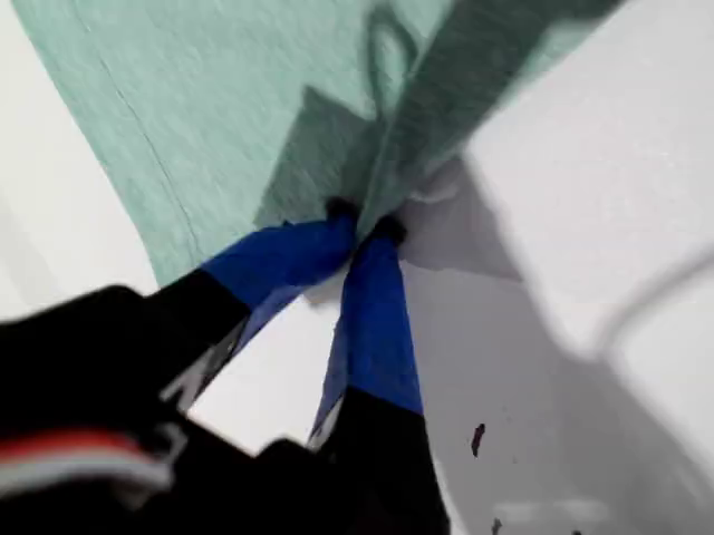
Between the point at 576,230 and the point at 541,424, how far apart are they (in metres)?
0.06

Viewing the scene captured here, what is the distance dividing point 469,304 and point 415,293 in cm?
1.4

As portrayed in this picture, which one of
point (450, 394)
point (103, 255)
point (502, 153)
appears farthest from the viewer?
point (103, 255)

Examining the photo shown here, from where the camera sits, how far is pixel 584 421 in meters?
0.14

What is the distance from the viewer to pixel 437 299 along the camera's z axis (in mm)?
141

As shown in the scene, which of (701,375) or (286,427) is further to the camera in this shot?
(286,427)

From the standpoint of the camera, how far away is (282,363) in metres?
0.18

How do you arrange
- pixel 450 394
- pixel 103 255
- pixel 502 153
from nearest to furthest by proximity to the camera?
pixel 502 153
pixel 450 394
pixel 103 255

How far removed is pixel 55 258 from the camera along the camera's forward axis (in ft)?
0.72

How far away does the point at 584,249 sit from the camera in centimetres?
11.7

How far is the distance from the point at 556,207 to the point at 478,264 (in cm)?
2.3

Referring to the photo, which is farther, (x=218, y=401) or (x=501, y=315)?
(x=218, y=401)

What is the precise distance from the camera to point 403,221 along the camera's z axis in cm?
13.4

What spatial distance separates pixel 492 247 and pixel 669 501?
0.249 ft

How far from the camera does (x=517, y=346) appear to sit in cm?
13.5

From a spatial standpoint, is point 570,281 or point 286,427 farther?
point 286,427

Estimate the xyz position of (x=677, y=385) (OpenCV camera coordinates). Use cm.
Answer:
(7.0, 2.5, 11.9)

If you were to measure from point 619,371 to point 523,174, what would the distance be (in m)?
0.05

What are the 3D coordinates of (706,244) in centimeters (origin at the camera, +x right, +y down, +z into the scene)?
(6.7, -0.4, 10.5)

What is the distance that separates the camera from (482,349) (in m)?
0.14

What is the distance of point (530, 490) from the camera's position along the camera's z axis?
0.506ft

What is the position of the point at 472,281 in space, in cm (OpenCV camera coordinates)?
(2.9, 0.3, 13.3)

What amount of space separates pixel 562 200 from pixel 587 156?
1.0cm
